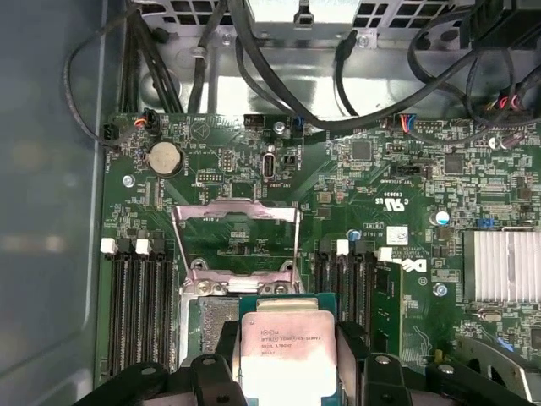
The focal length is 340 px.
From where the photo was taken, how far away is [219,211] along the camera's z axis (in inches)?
8.06

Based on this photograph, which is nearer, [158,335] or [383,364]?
[383,364]

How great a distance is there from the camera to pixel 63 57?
0.173m

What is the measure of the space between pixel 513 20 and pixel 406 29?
0.084 meters

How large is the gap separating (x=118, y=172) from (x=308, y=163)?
120 millimetres

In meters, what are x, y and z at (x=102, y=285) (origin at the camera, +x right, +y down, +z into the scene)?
(-0.102, 0.049, 0.206)

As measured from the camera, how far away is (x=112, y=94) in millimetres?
221

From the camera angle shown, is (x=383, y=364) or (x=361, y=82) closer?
(x=383, y=364)

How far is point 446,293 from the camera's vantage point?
0.669 feet

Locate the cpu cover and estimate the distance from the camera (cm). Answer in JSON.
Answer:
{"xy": [237, 211], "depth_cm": 20.2}

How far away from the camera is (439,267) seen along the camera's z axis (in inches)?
8.08

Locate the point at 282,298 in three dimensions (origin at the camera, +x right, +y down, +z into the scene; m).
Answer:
(0.007, 0.043, 0.159)

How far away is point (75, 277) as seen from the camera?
18.8 cm

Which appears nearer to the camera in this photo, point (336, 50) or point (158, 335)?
point (158, 335)

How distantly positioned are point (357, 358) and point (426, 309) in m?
0.106

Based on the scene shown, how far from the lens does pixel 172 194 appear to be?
21.1cm

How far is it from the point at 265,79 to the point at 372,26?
0.356ft

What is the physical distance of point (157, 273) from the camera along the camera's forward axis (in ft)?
0.676
